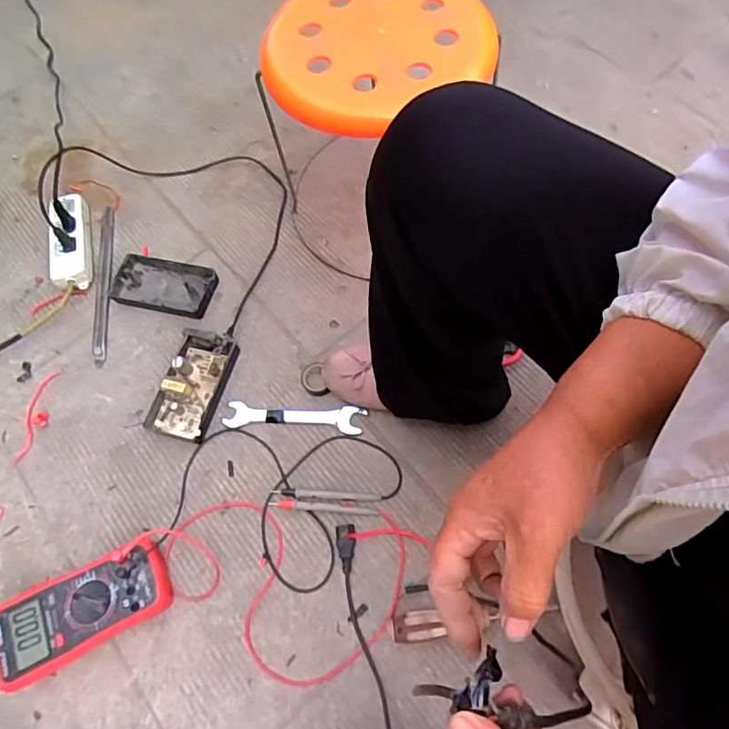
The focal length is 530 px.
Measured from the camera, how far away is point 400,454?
0.713 meters

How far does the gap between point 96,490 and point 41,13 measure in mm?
1028

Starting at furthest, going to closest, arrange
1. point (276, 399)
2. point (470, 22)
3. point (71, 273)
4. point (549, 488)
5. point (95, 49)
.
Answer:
point (95, 49) > point (71, 273) > point (276, 399) > point (470, 22) > point (549, 488)

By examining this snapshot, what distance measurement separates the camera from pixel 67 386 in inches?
31.51

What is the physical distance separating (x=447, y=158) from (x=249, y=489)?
511mm

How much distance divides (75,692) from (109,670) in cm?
4.1

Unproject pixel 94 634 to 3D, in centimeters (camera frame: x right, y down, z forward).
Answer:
(-29.9, 29.9, 63.9)

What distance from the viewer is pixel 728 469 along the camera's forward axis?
0.713 ft

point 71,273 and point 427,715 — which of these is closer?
point 427,715

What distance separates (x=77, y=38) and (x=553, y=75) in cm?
95.4

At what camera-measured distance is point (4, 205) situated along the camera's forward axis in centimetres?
94.4

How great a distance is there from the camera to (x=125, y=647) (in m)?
0.670

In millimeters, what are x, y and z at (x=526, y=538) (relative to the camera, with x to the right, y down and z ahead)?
(82, 87, 270)

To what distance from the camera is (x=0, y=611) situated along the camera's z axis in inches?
25.71

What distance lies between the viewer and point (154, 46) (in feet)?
3.431

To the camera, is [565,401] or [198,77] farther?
[198,77]

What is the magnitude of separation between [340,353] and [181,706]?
444 mm

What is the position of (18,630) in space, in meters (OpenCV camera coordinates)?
(-0.384, 0.295, 0.645)

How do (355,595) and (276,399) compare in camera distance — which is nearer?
(355,595)

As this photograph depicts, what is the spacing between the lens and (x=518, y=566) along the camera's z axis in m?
0.272

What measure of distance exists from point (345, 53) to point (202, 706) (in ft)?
2.518

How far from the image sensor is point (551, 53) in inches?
37.40

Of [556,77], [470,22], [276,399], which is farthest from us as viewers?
[556,77]
